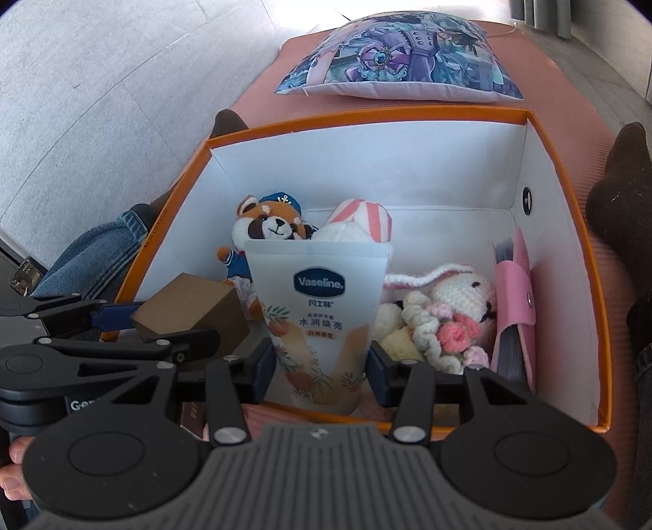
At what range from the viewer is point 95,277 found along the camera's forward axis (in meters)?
0.248

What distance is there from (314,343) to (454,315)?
0.082m

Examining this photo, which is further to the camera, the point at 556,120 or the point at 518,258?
the point at 556,120

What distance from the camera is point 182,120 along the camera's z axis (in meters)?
0.498

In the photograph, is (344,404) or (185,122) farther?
(185,122)

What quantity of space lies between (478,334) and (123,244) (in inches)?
13.06

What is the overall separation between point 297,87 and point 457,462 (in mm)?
476

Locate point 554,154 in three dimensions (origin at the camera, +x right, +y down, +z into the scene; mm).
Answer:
(146, -75, 139)

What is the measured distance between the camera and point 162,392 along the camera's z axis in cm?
6.8

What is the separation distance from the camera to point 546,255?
16.9cm

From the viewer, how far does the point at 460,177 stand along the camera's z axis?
0.244 meters

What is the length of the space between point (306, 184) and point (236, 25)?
645mm

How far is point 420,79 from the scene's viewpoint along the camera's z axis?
33.2cm

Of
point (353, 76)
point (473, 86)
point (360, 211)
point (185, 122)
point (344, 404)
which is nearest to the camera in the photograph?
point (344, 404)

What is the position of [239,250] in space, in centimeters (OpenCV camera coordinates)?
(-7.4, -2.2, 26.9)

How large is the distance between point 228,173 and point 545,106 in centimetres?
47.5

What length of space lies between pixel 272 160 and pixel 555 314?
0.873 feet

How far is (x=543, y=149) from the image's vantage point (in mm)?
154

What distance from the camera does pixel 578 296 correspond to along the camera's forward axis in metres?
0.117

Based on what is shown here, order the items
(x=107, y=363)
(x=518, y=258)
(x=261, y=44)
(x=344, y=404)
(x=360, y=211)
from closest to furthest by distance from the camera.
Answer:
1. (x=107, y=363)
2. (x=344, y=404)
3. (x=518, y=258)
4. (x=360, y=211)
5. (x=261, y=44)

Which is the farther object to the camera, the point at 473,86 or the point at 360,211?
the point at 473,86

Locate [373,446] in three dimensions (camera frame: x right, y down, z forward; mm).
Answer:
(10, 33, 52)

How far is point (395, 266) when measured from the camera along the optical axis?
270mm
